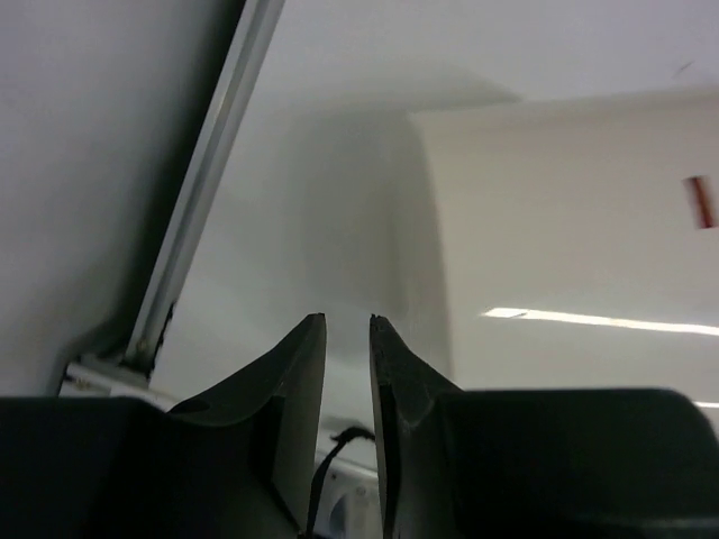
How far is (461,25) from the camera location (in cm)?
38.0

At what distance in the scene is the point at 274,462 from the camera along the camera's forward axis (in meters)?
0.081

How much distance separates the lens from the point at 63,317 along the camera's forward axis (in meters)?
0.411

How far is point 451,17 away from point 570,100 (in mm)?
130

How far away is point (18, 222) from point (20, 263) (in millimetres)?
38

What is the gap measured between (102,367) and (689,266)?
1.571 ft

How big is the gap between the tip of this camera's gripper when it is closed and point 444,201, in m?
0.061

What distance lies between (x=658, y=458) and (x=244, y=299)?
16.30 inches

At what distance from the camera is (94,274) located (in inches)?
16.77

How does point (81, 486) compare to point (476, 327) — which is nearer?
point (81, 486)

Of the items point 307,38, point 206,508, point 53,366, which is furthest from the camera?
point 53,366

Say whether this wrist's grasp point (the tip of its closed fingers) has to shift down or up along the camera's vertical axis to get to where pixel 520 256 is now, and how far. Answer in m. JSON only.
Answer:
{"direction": "up", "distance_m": 0.024}

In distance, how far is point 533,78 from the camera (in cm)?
39.2

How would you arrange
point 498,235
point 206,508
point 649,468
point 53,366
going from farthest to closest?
point 53,366
point 498,235
point 206,508
point 649,468

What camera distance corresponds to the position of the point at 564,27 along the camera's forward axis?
0.384 metres

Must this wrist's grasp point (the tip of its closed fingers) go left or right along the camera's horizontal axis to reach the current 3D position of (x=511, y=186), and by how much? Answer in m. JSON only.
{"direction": "right", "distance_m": 0.062}

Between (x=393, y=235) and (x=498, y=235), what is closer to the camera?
(x=498, y=235)

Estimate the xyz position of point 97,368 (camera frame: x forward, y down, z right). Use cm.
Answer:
(43.3, 9.8, -26.4)

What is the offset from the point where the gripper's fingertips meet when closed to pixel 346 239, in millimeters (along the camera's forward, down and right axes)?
(264, -47, -9)

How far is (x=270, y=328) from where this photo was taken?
0.429m

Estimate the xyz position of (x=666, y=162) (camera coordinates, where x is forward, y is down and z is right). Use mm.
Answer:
(161, -40, 112)

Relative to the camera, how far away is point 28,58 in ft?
0.854

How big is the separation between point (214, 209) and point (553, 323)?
1.058ft

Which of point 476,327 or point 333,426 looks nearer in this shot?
point 476,327

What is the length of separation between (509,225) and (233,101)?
0.314 m

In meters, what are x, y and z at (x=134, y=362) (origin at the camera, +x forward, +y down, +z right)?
(0.448, 0.095, -0.235)

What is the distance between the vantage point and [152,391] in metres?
0.435
